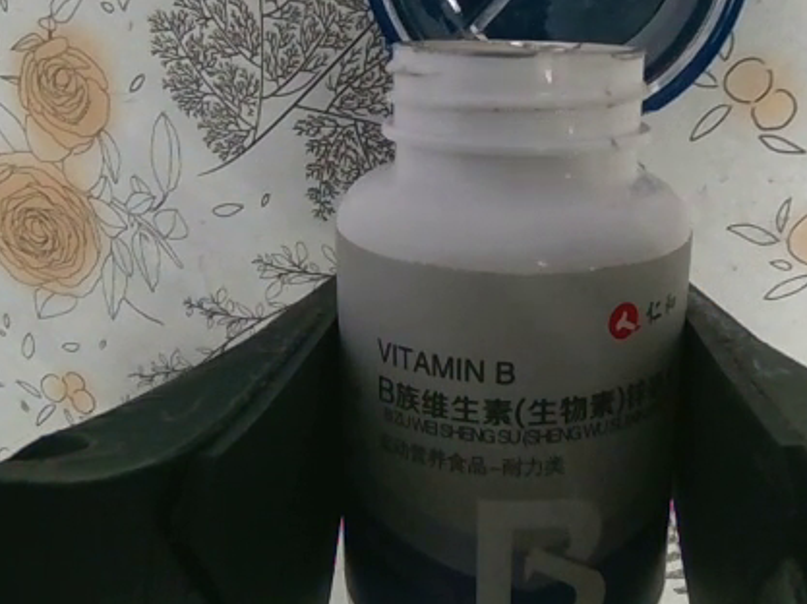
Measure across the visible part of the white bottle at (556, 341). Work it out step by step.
Physical size ≈ 4.5 cm
Opposite edges: (343, 341), (678, 341)
Size in pixels = 678 − 343 = 335 px
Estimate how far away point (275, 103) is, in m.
0.195
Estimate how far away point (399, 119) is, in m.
0.106
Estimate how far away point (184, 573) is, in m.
0.067
